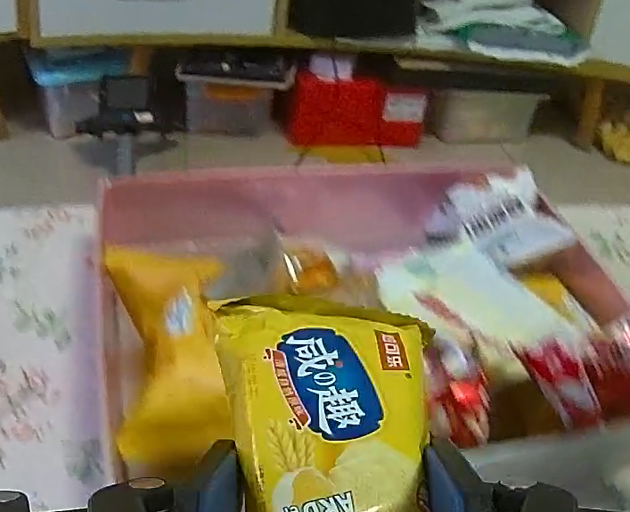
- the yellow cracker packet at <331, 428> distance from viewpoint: 6in
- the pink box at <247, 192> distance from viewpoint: 14in
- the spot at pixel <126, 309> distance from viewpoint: 12in
